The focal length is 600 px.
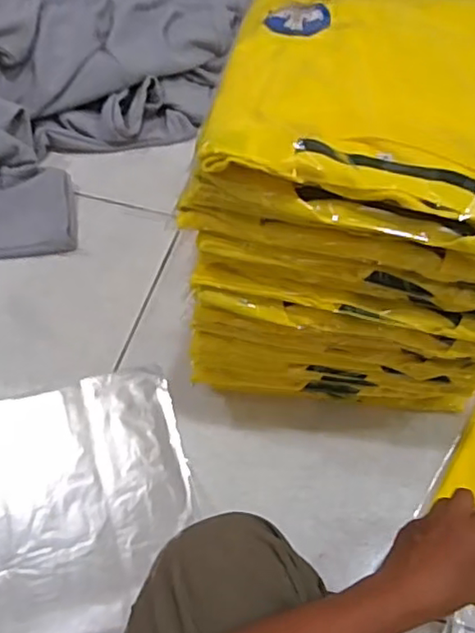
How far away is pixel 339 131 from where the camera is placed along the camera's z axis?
0.462 m

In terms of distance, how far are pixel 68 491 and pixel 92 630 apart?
0.457 ft

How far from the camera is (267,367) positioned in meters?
0.572

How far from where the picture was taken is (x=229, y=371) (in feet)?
1.921

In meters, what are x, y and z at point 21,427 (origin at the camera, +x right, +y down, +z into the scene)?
(-0.221, 0.123, 0.667)

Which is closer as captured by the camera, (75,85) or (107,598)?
(107,598)

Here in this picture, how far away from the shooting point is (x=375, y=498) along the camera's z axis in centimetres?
56.7

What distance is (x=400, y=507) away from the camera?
556 millimetres

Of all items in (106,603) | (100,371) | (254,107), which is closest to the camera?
(254,107)

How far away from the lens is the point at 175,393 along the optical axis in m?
0.662

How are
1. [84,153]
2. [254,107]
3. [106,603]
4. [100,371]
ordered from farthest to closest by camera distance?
[84,153] > [100,371] > [106,603] > [254,107]

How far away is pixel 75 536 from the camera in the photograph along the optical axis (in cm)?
58.3

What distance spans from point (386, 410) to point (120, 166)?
48.3cm

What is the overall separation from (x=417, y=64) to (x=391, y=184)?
0.133 m

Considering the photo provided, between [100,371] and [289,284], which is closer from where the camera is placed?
[289,284]

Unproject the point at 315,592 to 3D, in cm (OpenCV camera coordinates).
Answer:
(5.6, 20.8, 41.8)

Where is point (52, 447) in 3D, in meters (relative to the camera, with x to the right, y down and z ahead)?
(-0.187, 0.139, 0.643)

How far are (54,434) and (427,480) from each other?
38.9 centimetres

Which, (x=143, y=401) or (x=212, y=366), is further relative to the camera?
(x=143, y=401)

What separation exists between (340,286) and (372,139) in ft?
0.344

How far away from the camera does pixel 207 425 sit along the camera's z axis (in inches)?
25.10

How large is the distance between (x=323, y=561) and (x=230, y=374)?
20.3cm

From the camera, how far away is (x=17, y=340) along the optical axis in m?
0.735
